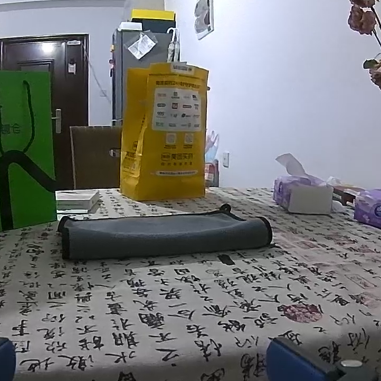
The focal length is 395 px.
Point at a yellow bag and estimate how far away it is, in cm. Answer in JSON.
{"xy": [164, 133], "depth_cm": 82.4}
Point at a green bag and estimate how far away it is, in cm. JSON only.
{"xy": [2, 151], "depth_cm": 60.0}
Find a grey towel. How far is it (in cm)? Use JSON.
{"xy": [166, 237], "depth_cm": 51.0}
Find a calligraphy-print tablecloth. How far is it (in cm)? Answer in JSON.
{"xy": [144, 304], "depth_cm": 37.9}
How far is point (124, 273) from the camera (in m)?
0.459
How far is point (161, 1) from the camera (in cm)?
351.6
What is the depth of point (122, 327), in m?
0.332
